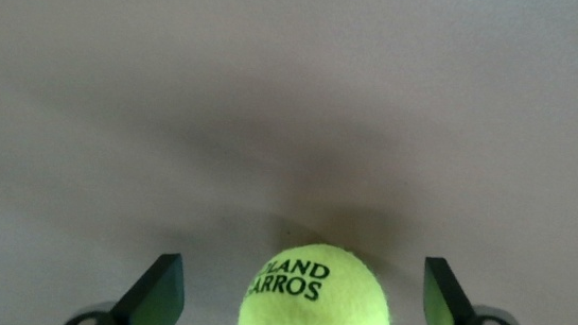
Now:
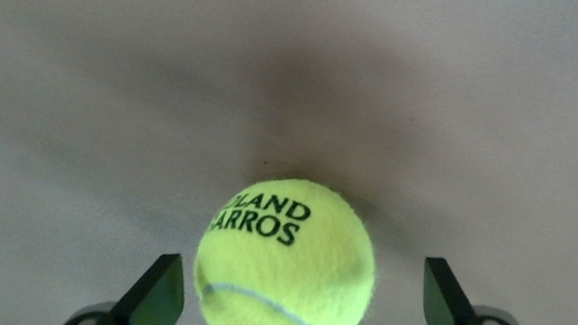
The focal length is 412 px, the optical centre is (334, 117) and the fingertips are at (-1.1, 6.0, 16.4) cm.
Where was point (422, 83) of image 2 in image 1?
[412, 151]
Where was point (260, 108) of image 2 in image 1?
[279, 187]
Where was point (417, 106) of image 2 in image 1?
[410, 171]
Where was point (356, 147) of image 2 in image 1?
[363, 211]
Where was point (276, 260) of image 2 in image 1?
[306, 314]
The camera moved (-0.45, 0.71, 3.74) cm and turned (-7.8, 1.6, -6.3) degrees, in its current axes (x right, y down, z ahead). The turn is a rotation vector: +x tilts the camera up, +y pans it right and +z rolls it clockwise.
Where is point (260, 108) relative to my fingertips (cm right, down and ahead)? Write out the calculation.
Match in image 1: (279, 187)
Lens distortion: small
Corrected for the turn = (279, 187) rotated by (7.8, -1.6, 6.3) degrees = (264, 124)
Shift in y = 124 - 108 = 16 px
Pixels from centre = 124 - 117 = 7 px
Depth = (focal length · move down - pixels from centre · move ahead) / shift = (412 · 0.71 - 7 · 3.74) / 16 = (292.52 - 26.18) / 16 = 266.34 / 16 = 16.6 cm
Right of the camera = (x - centre x) · depth / focal length = (260 - 334) · 16.6 / 412 = -3.0 cm
Down from the camera = (y - centre y) · depth / focal length = (108 - 117) · 16.6 / 412 = -0.4 cm
Offset = (right, down, depth) - fingertips = (-3.0, -0.4, 16.6) - (-1.1, 6.0, 16.4) = (-1.9, -6.4, 0.2) cm
Would closing now pinch that exact spot? no
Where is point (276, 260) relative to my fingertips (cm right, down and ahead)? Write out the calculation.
Match in image 1: (306, 314)
Lens distortion: small
Corrected for the turn = (306, 314) rotated by (7.8, -1.6, 6.3) degrees = (279, 245)
Shift in y = 245 - 260 = -15 px
Pixels from centre = 245 - 117 = 128 px
Depth = (focal length · move down - pixels from centre · move ahead) / shift = (412 · 0.71 - 128 · 3.74) / (-15) = (292.52 - 478.72) / (-15) = -186.2 / (-15) = 12.4 cm
Right of the camera = (x - centre x) · depth / focal length = (276 - 334) · 12.4 / 412 = -1.7 cm
Down from the camera = (y - centre y) · depth / focal length = (260 - 117) · 12.4 / 412 = 4.3 cm
Offset = (right, down, depth) - fingertips = (-1.7, 4.3, 12.4) - (-1.1, 6.0, 16.4) = (-0.6, -1.7, -4.0) cm
Would closing now pinch that exact spot? no
